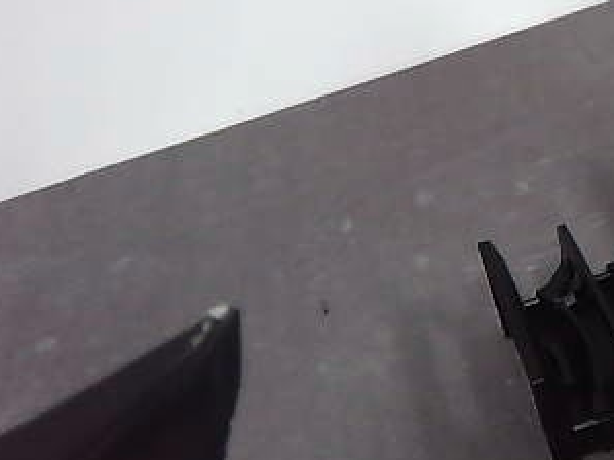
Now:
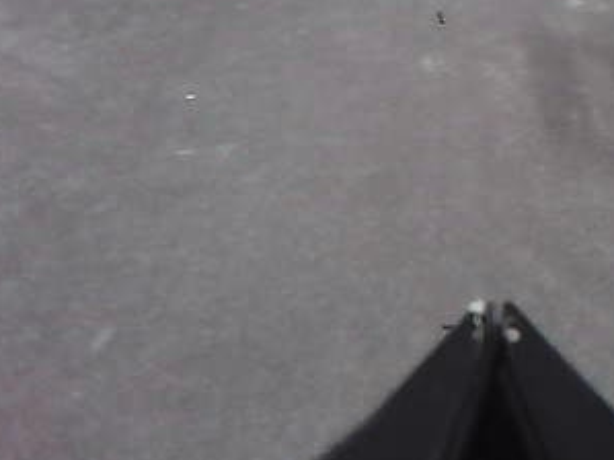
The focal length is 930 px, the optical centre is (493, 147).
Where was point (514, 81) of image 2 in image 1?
[388, 371]
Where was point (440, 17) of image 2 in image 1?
[324, 305]
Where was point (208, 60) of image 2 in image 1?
hidden
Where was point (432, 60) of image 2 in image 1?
[325, 362]
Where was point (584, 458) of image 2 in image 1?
on the gripper
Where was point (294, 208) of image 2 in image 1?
out of view
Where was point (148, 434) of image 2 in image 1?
out of view
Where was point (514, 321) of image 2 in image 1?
on the gripper
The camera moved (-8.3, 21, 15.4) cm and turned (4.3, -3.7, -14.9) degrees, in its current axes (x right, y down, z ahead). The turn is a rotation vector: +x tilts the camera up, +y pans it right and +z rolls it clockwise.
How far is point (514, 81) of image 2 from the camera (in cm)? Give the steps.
Match in image 1: (388, 371)
Lens distortion: small
With the camera's turn undone = (388, 371) rotated by (-4.3, 3.7, 14.9) degrees = (383, 416)
Disparity in y = 416 - 81 = 335 px
Pixels from centre = 416 - 147 = 269 px
Depth = (focal length * move down - pixels from centre * move ahead) / disparity = (930 * 21 - 269 * 15.4) / 335 = (19530 - 4142.6) / 335 = 15387.4 / 335 = 45.9 cm
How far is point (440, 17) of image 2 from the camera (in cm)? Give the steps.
Match in image 1: (324, 305)
Lens distortion: small
With the camera's turn undone = (324, 305) rotated by (-4.3, 3.7, 14.9) degrees = (339, 333)
Disparity in y = 333 - 17 = 316 px
Pixels from centre = 333 - 147 = 186 px
Depth = (focal length * move down - pixels from centre * move ahead) / disparity = (930 * 21 - 186 * 15.4) / 316 = (19530 - 2864.4) / 316 = 16665.6 / 316 = 52.7 cm
